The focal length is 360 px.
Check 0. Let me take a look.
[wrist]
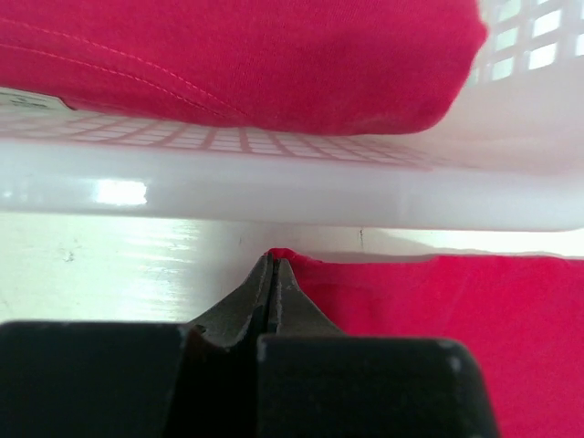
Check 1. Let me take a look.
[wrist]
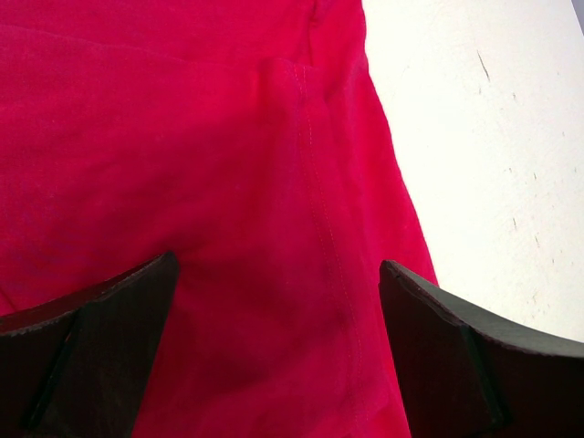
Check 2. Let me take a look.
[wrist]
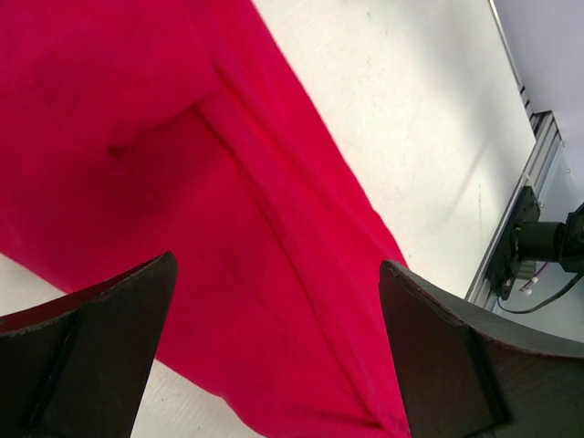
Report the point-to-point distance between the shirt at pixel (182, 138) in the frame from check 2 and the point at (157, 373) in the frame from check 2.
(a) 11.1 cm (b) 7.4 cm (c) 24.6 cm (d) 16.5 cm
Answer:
(d)
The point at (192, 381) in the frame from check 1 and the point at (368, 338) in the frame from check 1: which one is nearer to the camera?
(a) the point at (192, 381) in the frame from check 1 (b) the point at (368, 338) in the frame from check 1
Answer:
(a)
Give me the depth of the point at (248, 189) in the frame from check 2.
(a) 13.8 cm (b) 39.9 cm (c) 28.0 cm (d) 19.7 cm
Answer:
(c)
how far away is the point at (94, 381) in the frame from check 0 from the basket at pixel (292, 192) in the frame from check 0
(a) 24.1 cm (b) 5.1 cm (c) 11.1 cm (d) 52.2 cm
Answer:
(b)
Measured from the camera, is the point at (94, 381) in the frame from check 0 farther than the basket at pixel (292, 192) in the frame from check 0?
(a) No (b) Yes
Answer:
(a)
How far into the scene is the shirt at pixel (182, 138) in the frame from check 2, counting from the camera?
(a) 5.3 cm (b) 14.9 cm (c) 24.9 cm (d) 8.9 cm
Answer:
(c)
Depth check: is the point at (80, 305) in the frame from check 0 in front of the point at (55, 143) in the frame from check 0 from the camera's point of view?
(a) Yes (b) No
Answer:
(b)
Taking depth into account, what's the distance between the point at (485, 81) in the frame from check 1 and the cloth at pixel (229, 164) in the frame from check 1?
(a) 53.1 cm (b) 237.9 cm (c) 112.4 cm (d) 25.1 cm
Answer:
(d)
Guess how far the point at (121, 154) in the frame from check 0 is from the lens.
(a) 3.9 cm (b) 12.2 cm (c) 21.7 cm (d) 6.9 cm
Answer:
(d)
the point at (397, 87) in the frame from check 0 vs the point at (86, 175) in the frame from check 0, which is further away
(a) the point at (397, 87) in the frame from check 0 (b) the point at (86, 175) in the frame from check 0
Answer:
(a)
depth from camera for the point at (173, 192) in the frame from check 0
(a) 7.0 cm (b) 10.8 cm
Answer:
(a)
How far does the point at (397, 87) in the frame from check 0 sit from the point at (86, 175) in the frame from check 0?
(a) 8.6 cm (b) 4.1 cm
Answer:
(a)
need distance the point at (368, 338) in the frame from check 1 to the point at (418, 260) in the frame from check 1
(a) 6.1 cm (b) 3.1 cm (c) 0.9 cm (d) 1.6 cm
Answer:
(a)
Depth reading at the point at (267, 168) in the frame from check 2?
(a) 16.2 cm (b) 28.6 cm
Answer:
(b)
